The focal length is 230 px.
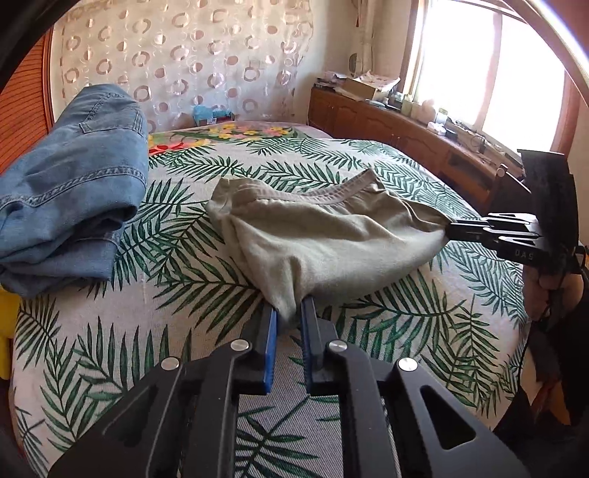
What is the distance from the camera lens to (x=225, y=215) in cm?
17.6

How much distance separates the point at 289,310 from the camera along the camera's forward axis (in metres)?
0.118

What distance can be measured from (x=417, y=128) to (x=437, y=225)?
1319 mm

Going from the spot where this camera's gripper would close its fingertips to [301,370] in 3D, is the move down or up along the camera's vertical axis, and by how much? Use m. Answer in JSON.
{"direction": "down", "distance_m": 0.036}

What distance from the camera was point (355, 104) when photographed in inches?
56.84

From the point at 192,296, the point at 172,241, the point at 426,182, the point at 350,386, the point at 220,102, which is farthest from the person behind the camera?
the point at 220,102

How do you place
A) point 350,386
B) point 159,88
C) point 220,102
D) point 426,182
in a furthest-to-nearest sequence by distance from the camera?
1. point 220,102
2. point 159,88
3. point 426,182
4. point 350,386

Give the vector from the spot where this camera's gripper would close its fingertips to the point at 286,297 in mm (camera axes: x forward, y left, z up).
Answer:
(-12, 1, 8)

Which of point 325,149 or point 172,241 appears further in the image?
point 325,149

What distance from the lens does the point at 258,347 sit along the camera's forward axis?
7.8 cm

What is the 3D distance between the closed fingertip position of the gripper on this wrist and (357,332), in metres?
0.052

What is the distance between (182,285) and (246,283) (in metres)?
0.046

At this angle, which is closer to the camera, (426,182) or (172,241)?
(172,241)

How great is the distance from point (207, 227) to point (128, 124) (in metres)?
0.152

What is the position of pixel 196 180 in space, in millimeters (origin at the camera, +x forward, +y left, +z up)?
(244, 108, 78)

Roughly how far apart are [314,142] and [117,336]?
1.295ft

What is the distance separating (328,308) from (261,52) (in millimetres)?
2020

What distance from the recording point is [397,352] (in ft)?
0.428

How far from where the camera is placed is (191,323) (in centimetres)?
12.9

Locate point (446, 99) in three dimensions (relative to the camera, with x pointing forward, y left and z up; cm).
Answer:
(117.1, -123.3, 116.0)

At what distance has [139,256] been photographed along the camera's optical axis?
0.519 feet

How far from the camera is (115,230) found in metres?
0.138

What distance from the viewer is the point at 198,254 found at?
0.169m

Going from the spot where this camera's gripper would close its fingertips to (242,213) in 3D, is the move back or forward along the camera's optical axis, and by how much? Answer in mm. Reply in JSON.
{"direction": "forward", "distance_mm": 37}

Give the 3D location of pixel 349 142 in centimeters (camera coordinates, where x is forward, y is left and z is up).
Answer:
(40.9, -12.0, 21.0)

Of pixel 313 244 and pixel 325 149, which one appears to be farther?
pixel 325 149

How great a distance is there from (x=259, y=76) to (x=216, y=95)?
1.266ft
